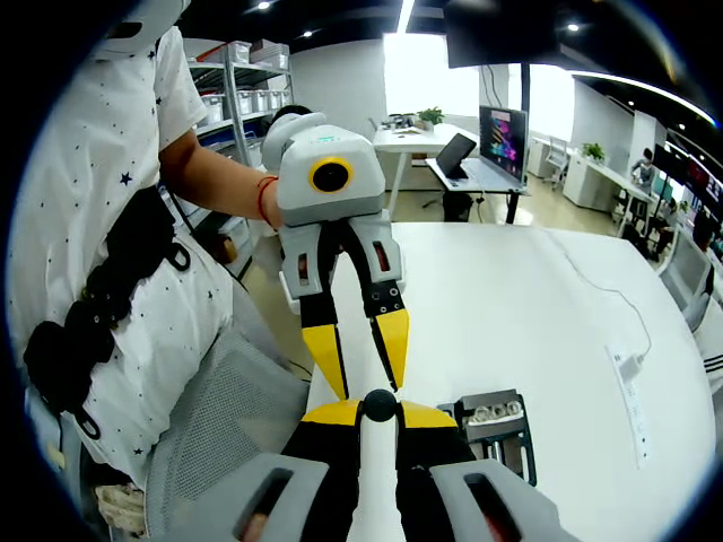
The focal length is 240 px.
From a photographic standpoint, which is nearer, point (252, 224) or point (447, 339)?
point (447, 339)

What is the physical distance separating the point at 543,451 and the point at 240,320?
1.571 ft

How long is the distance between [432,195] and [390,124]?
1.145 m

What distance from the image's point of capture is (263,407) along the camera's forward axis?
0.275m

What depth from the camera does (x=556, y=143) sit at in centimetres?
248.6

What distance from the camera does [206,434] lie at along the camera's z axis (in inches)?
7.43

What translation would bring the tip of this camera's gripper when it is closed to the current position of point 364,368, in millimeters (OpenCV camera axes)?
(-17, 64, 229)

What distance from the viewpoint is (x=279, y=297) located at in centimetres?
152.1

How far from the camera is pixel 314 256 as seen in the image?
154 millimetres

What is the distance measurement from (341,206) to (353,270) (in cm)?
37.3

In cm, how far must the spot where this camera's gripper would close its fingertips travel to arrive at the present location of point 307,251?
10.3

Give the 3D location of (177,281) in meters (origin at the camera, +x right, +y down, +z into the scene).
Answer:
(-0.190, -0.005, 0.177)

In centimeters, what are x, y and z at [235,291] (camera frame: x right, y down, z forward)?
(-19.4, 0.7, 30.1)

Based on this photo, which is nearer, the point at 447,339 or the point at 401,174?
the point at 447,339

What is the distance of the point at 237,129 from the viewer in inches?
51.67

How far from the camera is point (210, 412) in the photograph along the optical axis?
0.677 ft

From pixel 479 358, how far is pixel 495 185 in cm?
53.2

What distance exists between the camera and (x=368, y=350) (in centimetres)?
37.7

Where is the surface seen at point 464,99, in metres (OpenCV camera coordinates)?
(1.544, -3.138, 2.899)

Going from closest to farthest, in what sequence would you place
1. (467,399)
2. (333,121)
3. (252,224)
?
(467,399), (252,224), (333,121)

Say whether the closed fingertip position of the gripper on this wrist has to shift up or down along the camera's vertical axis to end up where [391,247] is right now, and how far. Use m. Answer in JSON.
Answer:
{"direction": "up", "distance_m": 0.088}

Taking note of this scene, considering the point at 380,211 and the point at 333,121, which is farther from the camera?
the point at 333,121

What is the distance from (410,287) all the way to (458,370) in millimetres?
197

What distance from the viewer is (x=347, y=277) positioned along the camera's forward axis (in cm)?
51.2

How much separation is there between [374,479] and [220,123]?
1.981 metres

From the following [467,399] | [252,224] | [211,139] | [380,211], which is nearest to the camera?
[380,211]

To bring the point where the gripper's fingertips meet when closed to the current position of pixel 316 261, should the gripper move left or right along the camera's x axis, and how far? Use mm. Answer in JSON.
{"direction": "left", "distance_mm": 41}
